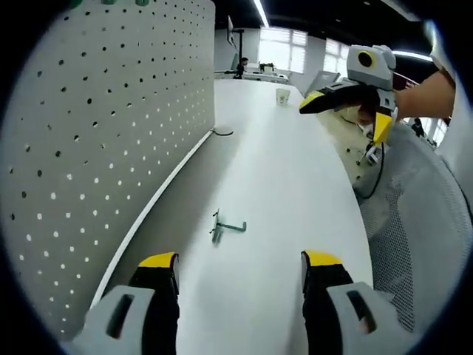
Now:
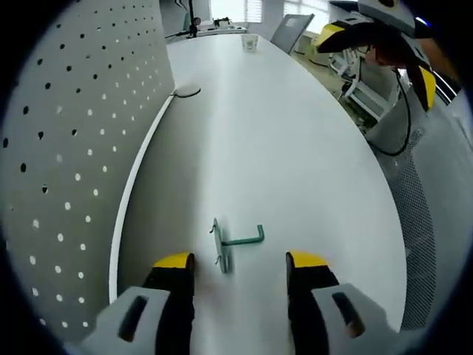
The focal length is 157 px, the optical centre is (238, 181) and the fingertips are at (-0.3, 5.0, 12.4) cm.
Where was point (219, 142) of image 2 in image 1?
[235, 172]
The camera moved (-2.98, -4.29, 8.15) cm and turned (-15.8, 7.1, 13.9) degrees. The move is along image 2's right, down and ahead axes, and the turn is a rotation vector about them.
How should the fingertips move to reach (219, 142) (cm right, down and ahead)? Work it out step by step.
Match in image 1: (235, 172)
Lens distortion: too large to triangulate
Depth by eye ~ 19.0 cm
Right of the camera = (x - centre x) * depth / focal length = (219 - 238) * 19.0 / 157 = -2.3 cm
Down from the camera = (y - centre y) * depth / focal length = (142 - 181) * 19.0 / 157 = -4.7 cm
Offset = (right, down, depth) - fingertips = (-2.3, -4.7, 19.0) - (-0.3, 5.0, 12.4) = (-2.0, -9.7, 6.6) cm
Is that point where the fingertips would close? no
